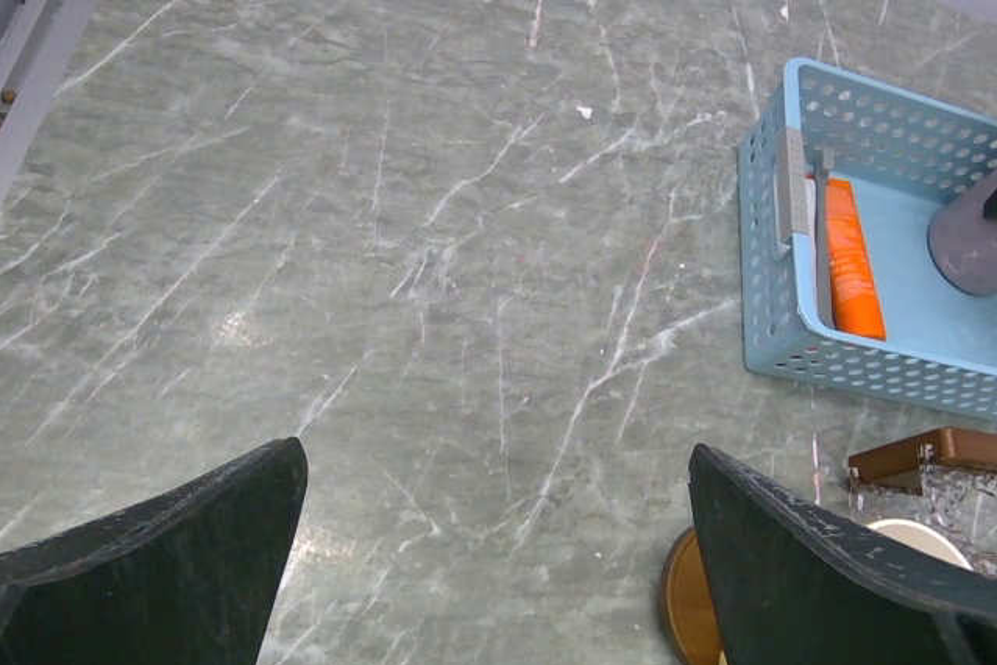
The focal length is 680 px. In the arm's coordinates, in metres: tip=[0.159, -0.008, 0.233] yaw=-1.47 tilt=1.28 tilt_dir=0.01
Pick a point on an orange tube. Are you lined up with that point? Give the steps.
Orange tube: pixel (857, 311)
Where the gripper would land, going straight down: (384, 566)
Error right in the image ≈ 0.303 m
Error up in the image ≈ 0.178 m
Image right, in the arm's axes = (cos(yaw), sin(yaw)) = (cos(-1.47), sin(-1.47)) = (0.101, -0.995)
Image up, in the arm's axes = (-sin(yaw), cos(yaw)) = (0.995, 0.101)
Move = error right × image right + error up × image up = 0.303 × (0.101, -0.995) + 0.178 × (0.995, 0.101) = (0.208, -0.284) m
Goal = tip + move = (0.159, -0.008) + (0.208, -0.284) = (0.367, -0.292) m
Distance to move = √(0.208² + (-0.284)²) = 0.352 m
Lined up (within 0.02 m)? 0.352 ≥ 0.02, so no
